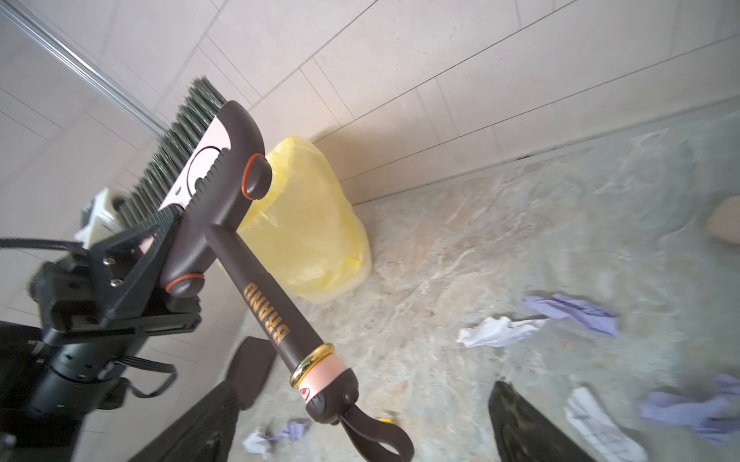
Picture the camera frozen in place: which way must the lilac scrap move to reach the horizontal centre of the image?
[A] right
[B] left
B
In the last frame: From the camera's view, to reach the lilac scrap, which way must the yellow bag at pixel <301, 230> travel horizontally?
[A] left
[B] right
B
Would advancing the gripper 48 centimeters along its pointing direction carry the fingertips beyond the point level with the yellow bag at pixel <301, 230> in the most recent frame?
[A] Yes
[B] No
A
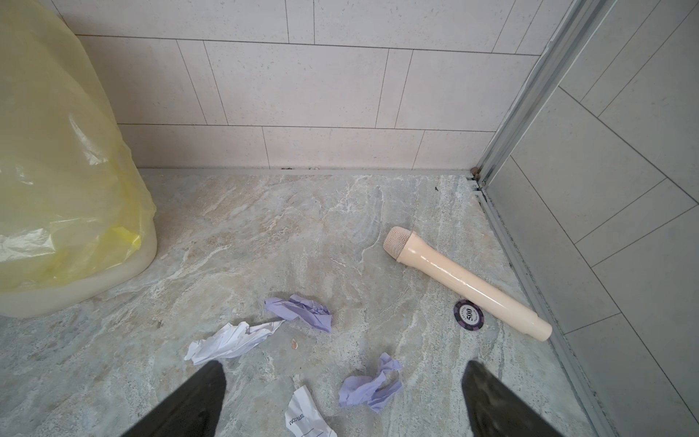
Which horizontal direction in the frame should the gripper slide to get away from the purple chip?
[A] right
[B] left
B
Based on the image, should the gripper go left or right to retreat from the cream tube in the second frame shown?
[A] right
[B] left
B
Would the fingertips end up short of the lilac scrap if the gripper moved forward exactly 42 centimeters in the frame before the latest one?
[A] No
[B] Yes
A
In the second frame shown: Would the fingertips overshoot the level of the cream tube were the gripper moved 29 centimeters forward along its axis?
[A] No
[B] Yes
B
